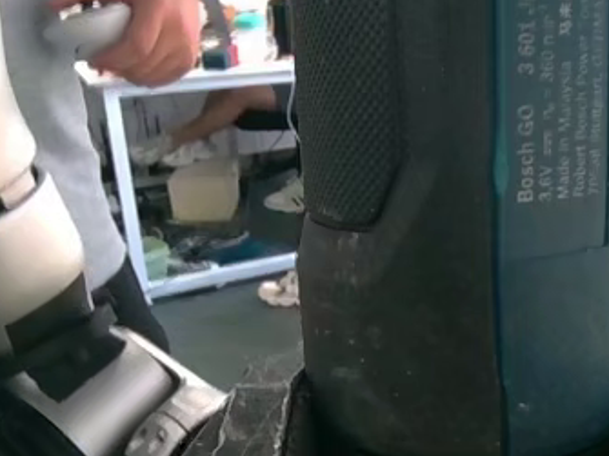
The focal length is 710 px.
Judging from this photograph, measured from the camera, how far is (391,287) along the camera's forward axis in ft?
0.22

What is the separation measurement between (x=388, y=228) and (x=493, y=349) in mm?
16

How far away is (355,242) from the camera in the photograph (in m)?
0.07

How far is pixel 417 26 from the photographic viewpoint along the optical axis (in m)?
0.06

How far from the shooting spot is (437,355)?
68 mm

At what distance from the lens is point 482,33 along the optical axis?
6.1 cm

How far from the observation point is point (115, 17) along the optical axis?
1.851ft

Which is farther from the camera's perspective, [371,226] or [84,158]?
[84,158]

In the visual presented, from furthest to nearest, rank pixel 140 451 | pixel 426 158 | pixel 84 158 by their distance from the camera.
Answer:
pixel 84 158, pixel 140 451, pixel 426 158

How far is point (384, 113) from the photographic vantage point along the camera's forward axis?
0.215ft

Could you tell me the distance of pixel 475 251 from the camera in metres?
0.06

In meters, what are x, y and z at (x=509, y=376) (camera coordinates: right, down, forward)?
(0.020, 0.014, 0.067)

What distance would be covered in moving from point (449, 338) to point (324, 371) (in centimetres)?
1.7

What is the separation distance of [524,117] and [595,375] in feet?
0.09

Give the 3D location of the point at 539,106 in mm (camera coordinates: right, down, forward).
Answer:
(21, -11, 62)

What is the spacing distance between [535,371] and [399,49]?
3.3 centimetres

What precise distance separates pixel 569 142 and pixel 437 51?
1.5cm

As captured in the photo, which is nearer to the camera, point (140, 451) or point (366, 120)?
point (366, 120)

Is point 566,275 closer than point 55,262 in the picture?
Yes

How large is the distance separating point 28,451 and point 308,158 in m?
0.25

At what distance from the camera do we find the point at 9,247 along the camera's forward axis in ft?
0.91

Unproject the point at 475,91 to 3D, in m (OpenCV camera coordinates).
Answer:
(0.015, -0.012, 0.062)

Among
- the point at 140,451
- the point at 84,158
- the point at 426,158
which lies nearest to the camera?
the point at 426,158
